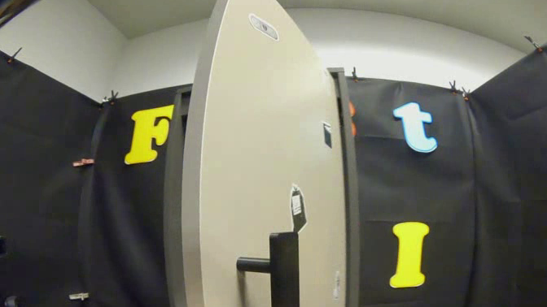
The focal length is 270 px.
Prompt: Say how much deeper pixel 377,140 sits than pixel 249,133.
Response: 85.1 cm

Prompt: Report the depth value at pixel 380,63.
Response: 128.6 cm

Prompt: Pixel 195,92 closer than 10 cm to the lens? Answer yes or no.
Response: No

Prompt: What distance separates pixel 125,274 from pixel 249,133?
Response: 114.2 cm

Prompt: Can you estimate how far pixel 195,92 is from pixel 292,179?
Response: 14.5 cm

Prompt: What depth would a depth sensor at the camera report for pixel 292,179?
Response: 27.6 cm

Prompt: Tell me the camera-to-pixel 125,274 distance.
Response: 92.5 cm

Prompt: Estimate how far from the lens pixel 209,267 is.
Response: 14.5 cm

